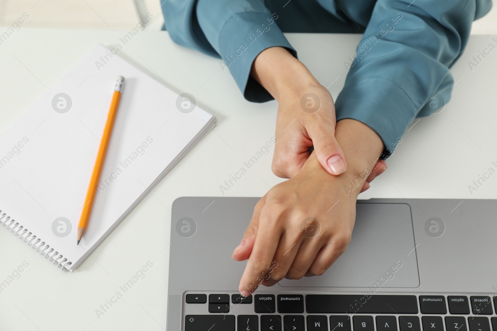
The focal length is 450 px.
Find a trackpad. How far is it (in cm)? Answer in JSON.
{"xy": [374, 252], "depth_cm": 38.3}
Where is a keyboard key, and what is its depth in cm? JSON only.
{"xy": [361, 304], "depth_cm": 35.8}
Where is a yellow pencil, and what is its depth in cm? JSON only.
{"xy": [100, 161], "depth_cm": 41.4}
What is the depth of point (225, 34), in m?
0.471
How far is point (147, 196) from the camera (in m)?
0.414
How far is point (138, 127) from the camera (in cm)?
44.1
